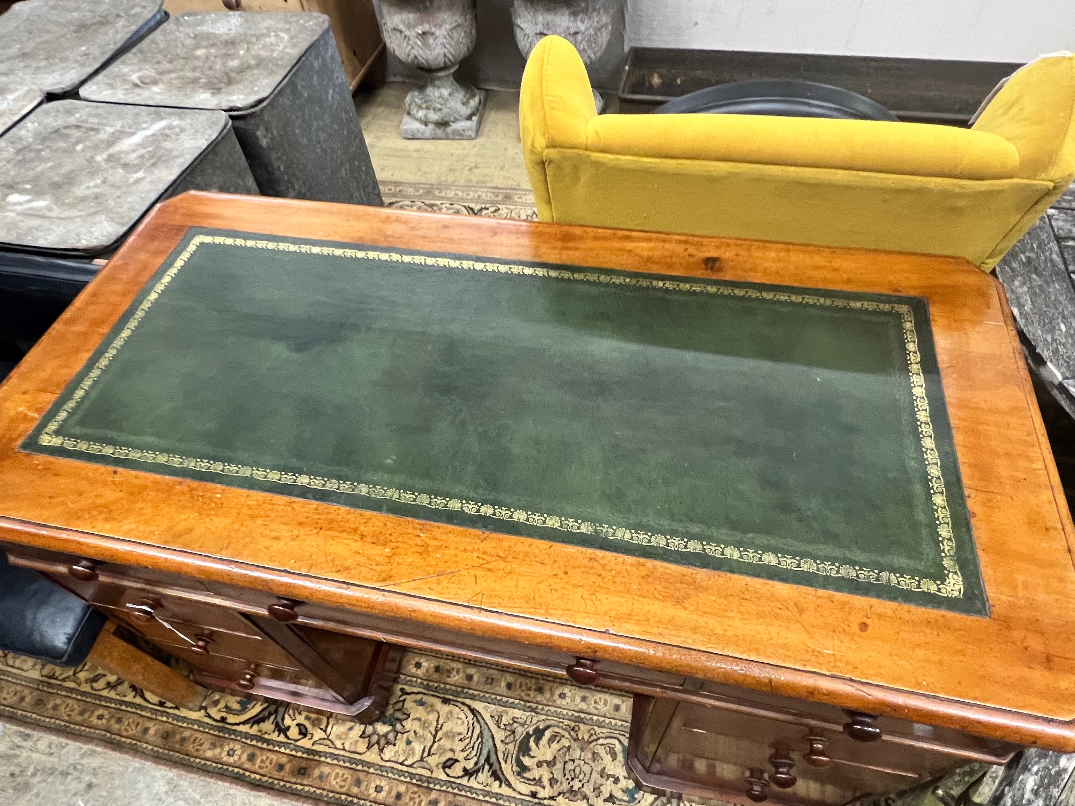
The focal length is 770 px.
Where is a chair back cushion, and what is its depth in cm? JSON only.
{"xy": [811, 143], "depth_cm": 86.3}
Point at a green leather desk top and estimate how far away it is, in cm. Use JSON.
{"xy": [544, 410], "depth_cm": 84.7}
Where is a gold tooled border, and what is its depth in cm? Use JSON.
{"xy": [554, 519], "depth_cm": 76.0}
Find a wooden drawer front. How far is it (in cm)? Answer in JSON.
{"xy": [834, 724], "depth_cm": 73.0}
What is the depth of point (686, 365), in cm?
87.5
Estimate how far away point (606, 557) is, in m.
0.732
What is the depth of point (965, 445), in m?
0.786
